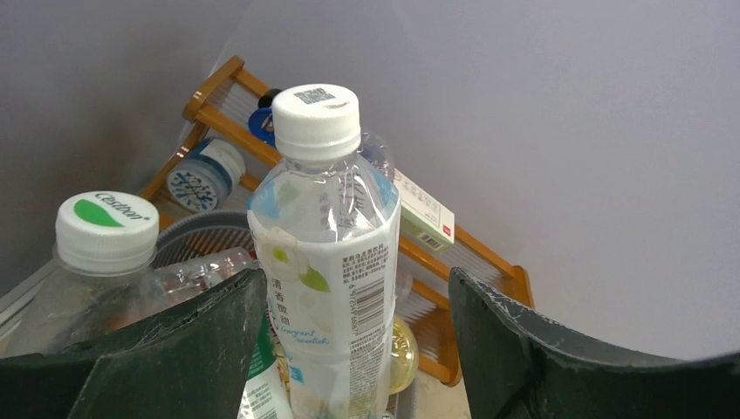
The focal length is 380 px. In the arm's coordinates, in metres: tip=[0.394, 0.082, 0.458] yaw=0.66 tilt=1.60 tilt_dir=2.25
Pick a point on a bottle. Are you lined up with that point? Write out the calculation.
Bottle: at (322, 205)
Spot straight below the gripper: (356, 274)
Error right in the picture ≈ -0.025 m
Error up in the picture ≈ 0.014 m
Picture right, in the arm's axes = (cos(yaw), sin(yaw)) = (cos(0.66), sin(0.66)) = (0.790, 0.613)
Picture up, in the arm's axes = (-sin(yaw), cos(yaw)) = (-0.613, 0.790)
Move = error right · picture right + error up · picture up = -0.025 · (0.790, 0.613) + 0.014 · (-0.613, 0.790) = (-0.028, -0.004) m
Target = tip + move = (0.394, 0.082) + (-0.028, -0.004) = (0.366, 0.078) m
Distance to move = √((-0.028)² + (-0.004)²) = 0.028 m
Lined up (within 0.02 m)? 0.028 ≥ 0.02, so no
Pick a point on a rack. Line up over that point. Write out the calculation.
Rack: at (222, 104)
Spot straight below the gripper: (356, 274)
Error right in the picture ≈ -0.072 m
Error up in the picture ≈ 0.270 m
Picture right, in the arm's axes = (cos(yaw), sin(yaw)) = (cos(0.66), sin(0.66)) = (0.790, 0.613)
Picture up, in the arm's axes = (-sin(yaw), cos(yaw)) = (-0.613, 0.790)
Move = error right · picture right + error up · picture up = -0.072 · (0.790, 0.613) + 0.270 · (-0.613, 0.790) = (-0.222, 0.169) m
Target = tip + move = (0.394, 0.082) + (-0.222, 0.169) = (0.172, 0.251) m
Distance to move = √((-0.222)² + 0.169²) = 0.279 m
Lined up already (within 0.02 m)? 0.279 ≥ 0.02, so no
